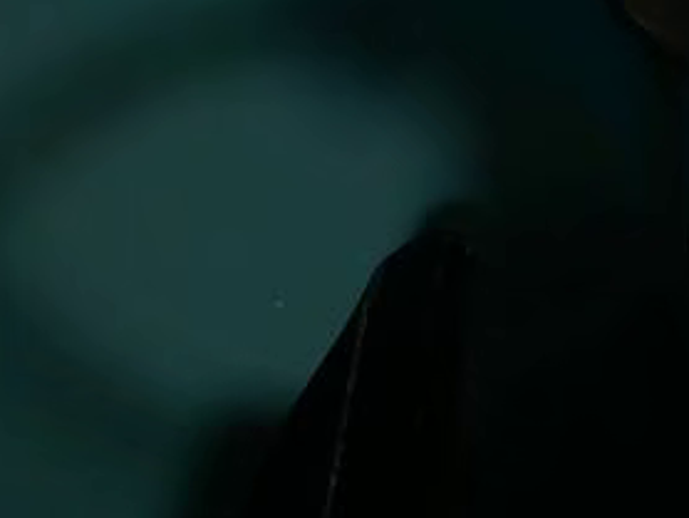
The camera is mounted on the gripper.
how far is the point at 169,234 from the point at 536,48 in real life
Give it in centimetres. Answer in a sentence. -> A straight line from the point at 536,48 to the point at 169,234 would be 5.1 centimetres long.
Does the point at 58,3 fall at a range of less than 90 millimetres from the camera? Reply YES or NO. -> NO
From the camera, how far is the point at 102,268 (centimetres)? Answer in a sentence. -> Along the camera's viewing axis, the point at 102,268 is 12.6 centimetres out.
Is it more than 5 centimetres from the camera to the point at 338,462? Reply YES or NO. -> YES
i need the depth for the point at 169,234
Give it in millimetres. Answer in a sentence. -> The camera is separated from the point at 169,234 by 128 millimetres.
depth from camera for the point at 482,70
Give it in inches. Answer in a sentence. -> In camera coordinates, the point at 482,70 has a depth of 4.9 inches.
